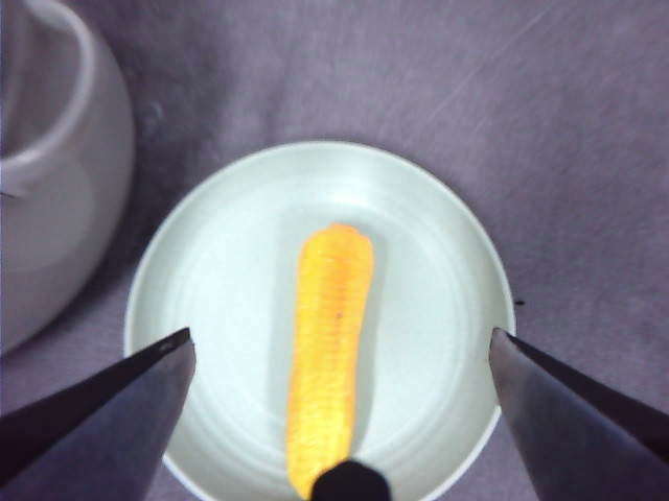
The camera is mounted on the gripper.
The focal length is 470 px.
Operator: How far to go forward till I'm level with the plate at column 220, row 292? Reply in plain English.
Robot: The plate at column 220, row 292 lies ahead of the gripper tips, along the gripper axis, by 0.125m.
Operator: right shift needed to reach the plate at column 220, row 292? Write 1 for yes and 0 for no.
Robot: 0
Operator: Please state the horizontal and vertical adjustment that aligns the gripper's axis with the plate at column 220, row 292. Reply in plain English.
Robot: The alignment correction needed for the plate at column 220, row 292 in the gripper's own frame is 0.069m to the left and 0.048m down.
